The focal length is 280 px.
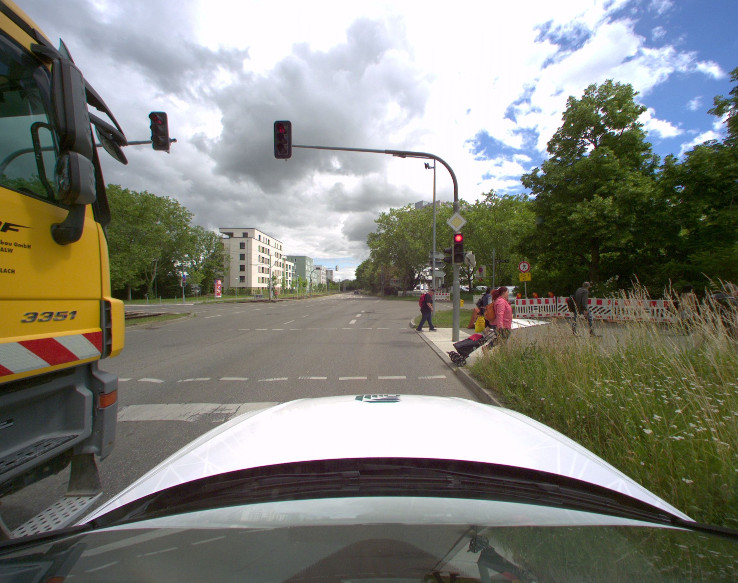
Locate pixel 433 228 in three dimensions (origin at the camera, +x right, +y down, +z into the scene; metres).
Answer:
(2.99, -3.09, 14.01)

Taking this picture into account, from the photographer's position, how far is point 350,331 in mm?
10270

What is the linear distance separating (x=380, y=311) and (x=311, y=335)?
9829 millimetres

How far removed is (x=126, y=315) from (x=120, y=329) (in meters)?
0.28

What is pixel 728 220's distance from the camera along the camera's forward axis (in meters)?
10.1

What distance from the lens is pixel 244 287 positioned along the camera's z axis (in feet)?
235

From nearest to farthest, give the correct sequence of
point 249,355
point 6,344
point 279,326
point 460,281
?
point 6,344
point 249,355
point 279,326
point 460,281

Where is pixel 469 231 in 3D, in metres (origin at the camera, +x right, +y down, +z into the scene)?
(12.37, -7.58, 35.95)

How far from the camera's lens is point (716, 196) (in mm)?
10953

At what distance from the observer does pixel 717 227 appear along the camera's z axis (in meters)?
12.3

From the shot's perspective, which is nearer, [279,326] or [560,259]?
[279,326]

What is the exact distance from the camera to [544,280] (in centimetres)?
1804

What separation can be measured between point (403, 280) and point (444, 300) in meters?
17.5

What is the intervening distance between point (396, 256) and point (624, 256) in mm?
31893

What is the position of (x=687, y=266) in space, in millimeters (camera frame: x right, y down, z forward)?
(15354, -1131, 13536)

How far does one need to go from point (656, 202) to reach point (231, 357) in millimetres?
18107

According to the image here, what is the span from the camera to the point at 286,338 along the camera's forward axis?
9.04 m

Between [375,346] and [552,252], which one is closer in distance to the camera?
[375,346]

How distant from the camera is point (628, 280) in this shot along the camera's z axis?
16.9m

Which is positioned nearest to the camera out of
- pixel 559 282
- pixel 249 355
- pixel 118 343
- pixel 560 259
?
pixel 118 343

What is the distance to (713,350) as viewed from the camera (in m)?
2.71

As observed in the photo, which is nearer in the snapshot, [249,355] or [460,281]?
[249,355]

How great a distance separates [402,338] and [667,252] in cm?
1333
